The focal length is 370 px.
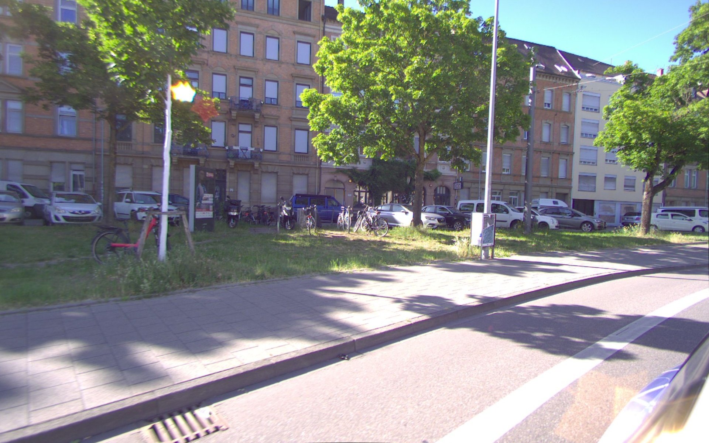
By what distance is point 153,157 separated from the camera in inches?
1052

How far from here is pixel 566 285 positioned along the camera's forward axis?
7.53m

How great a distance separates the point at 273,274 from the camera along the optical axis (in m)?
6.99

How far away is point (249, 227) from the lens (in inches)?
665

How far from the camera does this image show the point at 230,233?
13.6 metres

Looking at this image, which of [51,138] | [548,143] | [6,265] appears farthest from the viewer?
[548,143]

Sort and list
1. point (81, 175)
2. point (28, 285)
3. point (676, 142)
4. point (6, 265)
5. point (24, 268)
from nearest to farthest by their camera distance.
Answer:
point (28, 285)
point (24, 268)
point (6, 265)
point (676, 142)
point (81, 175)

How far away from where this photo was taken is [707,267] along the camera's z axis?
1127 cm

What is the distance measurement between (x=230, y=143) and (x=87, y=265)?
22835 millimetres

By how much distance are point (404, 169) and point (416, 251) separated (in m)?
21.5

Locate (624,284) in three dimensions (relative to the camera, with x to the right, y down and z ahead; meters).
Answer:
(5.90, 1.39, 7.86)

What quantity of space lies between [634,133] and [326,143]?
50.8 ft

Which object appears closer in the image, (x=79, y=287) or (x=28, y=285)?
(x=28, y=285)

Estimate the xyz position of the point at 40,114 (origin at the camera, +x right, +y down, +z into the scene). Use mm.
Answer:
(-20866, -6688, 24711)

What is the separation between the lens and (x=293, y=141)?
97.3ft

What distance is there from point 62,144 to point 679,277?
3276cm

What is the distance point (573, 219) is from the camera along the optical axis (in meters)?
23.2

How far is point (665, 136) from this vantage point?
57.3ft

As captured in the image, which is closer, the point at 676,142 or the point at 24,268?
the point at 24,268

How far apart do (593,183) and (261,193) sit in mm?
34391

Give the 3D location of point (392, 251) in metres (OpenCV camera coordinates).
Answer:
(1.21, 0.95, 10.41)

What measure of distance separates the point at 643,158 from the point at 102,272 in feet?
79.2

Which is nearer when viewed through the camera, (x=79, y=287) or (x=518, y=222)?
(x=79, y=287)
